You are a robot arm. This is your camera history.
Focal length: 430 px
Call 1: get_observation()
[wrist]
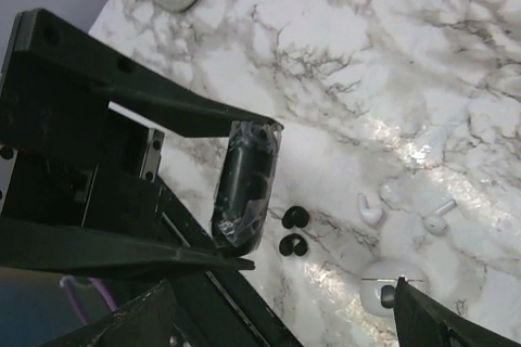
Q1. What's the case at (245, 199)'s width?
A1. 2.5 cm

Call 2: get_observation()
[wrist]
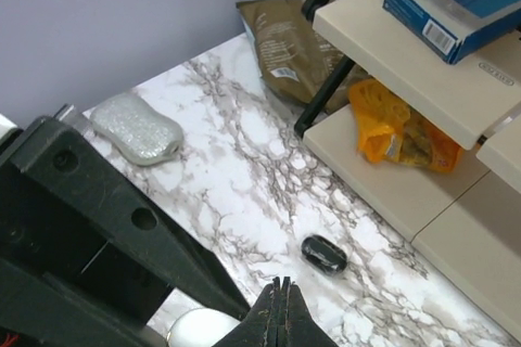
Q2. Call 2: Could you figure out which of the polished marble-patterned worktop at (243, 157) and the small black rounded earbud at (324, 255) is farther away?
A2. the polished marble-patterned worktop

